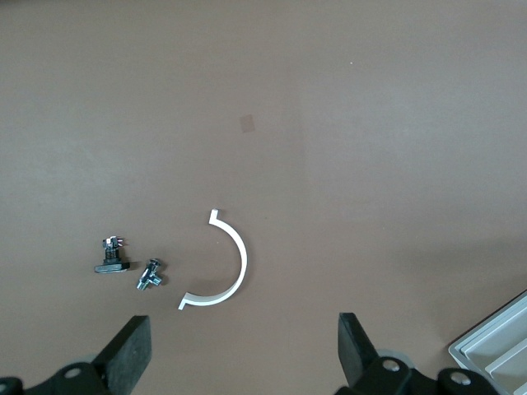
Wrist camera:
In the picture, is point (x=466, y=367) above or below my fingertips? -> In the picture, point (x=466, y=367) is below the fingertips.
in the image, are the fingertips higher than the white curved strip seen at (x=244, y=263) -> No.
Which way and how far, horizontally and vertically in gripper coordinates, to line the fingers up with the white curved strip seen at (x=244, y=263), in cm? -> Go 3.0 cm left and 8.8 cm down.
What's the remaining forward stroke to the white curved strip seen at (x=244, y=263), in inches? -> Around 16.1 in forward.
